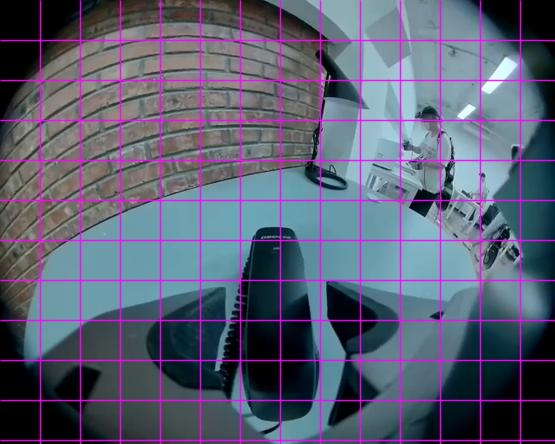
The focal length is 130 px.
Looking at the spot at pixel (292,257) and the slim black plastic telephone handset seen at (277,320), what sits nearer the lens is the slim black plastic telephone handset seen at (277,320).
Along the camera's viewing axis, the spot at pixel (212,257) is 185 mm out.
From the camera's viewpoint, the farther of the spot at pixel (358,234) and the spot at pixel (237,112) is the spot at pixel (237,112).
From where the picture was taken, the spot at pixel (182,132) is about 272 mm away.
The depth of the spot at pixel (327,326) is 119 mm.
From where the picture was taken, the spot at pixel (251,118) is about 366 mm away.
